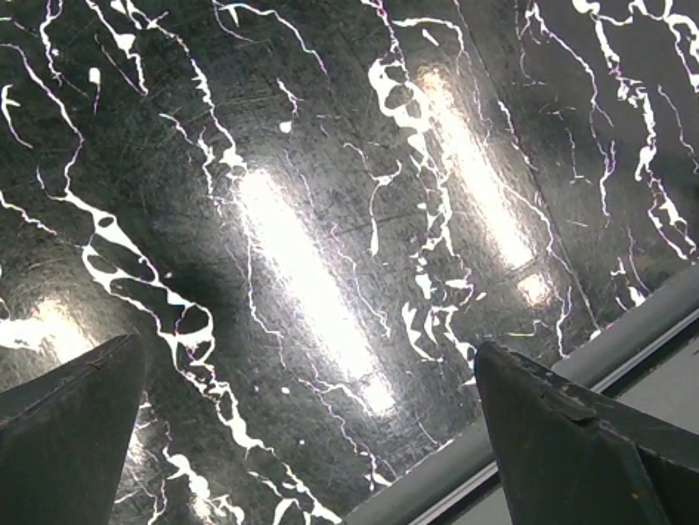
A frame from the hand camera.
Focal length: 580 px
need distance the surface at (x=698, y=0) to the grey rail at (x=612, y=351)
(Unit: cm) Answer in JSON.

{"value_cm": 21.6}

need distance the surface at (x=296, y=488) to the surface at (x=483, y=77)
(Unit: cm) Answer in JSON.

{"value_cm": 24.2}

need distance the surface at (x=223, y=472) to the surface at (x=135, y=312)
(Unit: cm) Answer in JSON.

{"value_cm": 9.4}

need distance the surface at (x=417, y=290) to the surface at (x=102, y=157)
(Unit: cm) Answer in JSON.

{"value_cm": 17.1}

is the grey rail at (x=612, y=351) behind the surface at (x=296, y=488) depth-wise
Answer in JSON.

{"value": true}

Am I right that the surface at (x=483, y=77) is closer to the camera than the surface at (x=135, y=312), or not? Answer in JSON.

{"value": false}

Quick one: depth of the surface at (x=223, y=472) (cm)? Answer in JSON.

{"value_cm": 28.8}

